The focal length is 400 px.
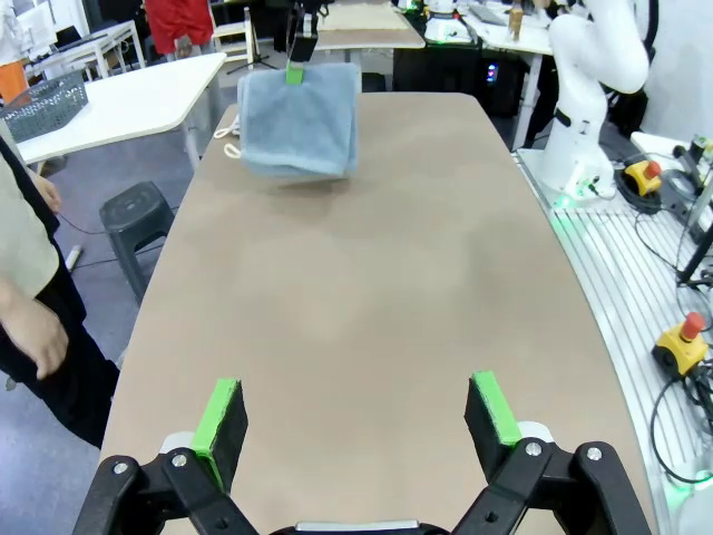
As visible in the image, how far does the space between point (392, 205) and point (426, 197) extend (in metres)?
0.06

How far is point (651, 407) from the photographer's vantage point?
508mm

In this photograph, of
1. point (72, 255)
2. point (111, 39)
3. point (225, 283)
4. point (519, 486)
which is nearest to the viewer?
point (519, 486)

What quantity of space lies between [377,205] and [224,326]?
29.3 cm

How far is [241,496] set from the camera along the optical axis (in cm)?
34.1

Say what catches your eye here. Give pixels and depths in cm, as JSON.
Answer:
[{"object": "blue towel", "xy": [299, 117], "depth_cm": 55.7}, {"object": "basket", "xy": [45, 106], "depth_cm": 91.8}]

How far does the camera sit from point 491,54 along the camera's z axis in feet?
7.58

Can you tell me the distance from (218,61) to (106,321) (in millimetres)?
1213

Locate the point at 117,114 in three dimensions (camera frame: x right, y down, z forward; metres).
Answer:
(-0.687, -0.462, 0.974)

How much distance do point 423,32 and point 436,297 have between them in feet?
5.79

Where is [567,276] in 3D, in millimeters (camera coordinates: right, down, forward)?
(296, 5, 510)

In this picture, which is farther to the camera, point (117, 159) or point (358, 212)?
point (117, 159)

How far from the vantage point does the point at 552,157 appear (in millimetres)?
824

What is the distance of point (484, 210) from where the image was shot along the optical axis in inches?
23.90

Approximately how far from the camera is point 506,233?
0.57 m

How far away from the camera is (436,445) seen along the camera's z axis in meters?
0.37

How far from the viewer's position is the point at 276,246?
0.56 meters

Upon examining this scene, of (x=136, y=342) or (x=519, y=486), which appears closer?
(x=519, y=486)
